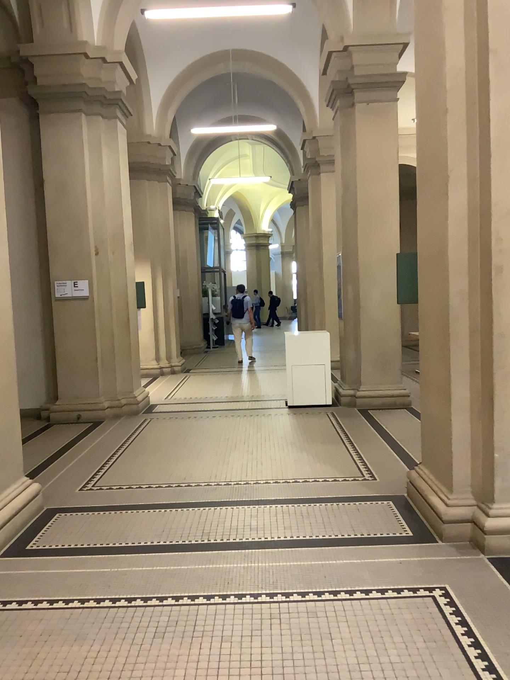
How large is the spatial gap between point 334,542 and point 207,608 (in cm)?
100

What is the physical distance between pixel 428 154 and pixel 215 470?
304cm

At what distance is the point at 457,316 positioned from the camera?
3.43m

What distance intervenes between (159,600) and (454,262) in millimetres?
2503

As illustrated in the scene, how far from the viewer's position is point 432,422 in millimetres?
3826

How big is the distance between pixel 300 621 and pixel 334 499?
5.18 feet

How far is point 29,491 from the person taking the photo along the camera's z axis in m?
4.04

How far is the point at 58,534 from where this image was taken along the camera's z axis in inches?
145

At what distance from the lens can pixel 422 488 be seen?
3801mm

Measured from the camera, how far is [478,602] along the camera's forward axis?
2729 millimetres

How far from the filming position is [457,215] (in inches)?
133

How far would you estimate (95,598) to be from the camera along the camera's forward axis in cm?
290

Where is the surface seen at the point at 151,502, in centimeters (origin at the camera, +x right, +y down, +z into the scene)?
(-76, 127, 422)

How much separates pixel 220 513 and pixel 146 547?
67cm

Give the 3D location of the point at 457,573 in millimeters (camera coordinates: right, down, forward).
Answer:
(1078, 1281, 3004)

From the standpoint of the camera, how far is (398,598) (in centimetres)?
278

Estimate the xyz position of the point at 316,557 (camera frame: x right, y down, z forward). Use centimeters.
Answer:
(36, 129, 325)
